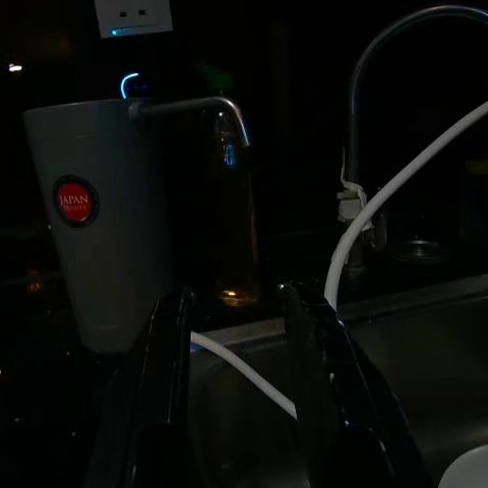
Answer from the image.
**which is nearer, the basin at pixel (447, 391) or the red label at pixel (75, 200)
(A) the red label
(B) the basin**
(A) the red label

